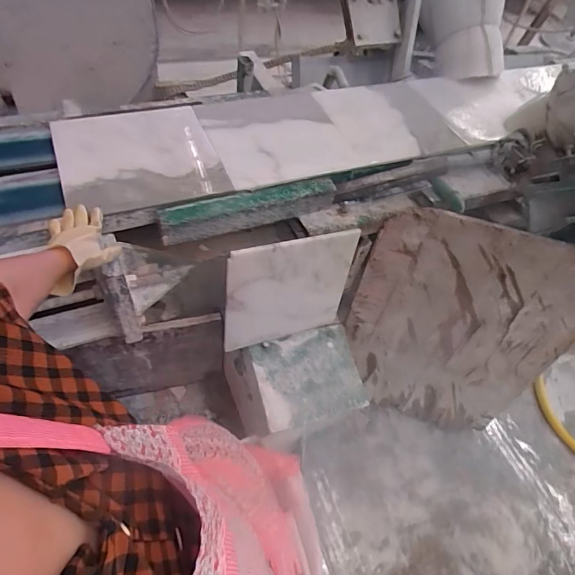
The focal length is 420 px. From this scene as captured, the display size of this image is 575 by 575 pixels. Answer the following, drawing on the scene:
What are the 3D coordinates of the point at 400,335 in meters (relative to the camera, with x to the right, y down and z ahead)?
(0.320, 0.135, 1.193)

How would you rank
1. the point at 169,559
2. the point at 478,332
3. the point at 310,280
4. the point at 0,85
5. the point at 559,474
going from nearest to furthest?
the point at 169,559 < the point at 310,280 < the point at 478,332 < the point at 559,474 < the point at 0,85

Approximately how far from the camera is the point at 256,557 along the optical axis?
43.1 centimetres

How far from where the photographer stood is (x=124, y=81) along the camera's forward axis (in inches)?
67.30

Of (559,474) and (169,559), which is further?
(559,474)

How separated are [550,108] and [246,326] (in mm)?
910

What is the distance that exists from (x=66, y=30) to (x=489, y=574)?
215.9 centimetres

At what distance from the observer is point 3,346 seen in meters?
0.261

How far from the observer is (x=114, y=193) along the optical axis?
78.0 centimetres

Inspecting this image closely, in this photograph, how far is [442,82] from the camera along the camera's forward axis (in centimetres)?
124.5

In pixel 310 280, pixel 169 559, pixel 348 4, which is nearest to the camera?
pixel 169 559

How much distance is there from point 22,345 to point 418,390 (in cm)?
120.0

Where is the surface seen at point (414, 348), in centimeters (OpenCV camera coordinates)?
(36.2, 17.2, 119.9)

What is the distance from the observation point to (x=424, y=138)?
1.045 meters

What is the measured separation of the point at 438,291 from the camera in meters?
1.056

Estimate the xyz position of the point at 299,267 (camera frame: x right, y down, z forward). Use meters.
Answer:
(0.026, -0.044, 0.928)

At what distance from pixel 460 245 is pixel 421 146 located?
0.262 meters

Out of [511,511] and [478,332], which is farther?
[511,511]

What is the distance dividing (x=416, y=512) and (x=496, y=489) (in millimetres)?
269

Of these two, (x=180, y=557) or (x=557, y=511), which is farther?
(x=557, y=511)

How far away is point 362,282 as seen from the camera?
109.3 centimetres

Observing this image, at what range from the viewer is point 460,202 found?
3.023ft

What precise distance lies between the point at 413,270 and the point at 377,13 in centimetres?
80.2
